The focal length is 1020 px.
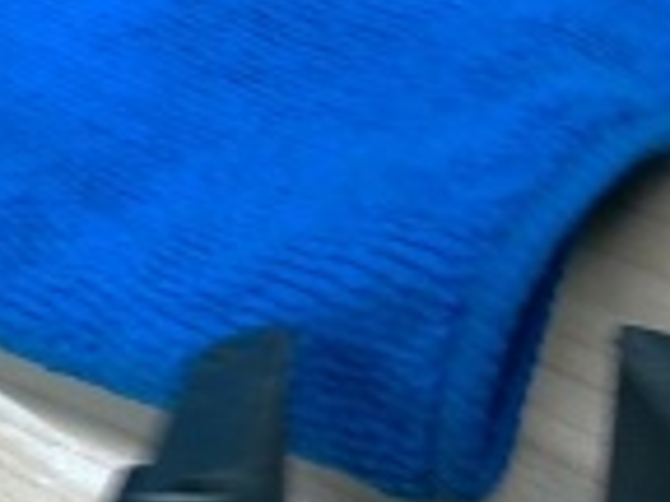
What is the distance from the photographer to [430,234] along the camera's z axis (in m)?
0.108

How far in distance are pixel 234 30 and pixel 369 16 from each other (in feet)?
0.072

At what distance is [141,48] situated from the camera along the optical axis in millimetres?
168

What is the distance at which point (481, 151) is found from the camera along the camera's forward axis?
0.408ft

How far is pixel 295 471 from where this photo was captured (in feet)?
0.365

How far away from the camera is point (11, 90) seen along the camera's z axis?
171 mm

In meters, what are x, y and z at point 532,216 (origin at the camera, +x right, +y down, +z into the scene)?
(0.020, -0.003, 0.105)

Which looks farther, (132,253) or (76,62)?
(76,62)

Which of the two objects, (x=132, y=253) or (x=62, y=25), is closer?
(x=132, y=253)

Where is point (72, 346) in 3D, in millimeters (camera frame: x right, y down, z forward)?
(-34, 12, 131)

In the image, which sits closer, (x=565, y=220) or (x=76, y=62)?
(x=565, y=220)

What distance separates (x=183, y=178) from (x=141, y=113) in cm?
2.2

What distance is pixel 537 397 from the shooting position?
126mm

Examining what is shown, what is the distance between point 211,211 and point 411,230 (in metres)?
0.035

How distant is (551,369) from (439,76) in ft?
0.152

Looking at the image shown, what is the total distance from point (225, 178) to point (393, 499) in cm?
5.2

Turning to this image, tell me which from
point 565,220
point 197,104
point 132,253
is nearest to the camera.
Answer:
point 565,220

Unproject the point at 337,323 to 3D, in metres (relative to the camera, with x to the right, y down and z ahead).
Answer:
(0.000, 0.008, 0.108)

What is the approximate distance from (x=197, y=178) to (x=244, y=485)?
7.7 centimetres

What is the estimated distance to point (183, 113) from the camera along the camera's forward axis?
0.157 metres

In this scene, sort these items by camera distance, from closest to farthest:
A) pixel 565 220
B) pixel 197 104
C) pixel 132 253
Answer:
pixel 565 220, pixel 132 253, pixel 197 104

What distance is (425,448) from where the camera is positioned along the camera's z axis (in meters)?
0.103

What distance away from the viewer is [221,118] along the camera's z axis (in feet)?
0.504
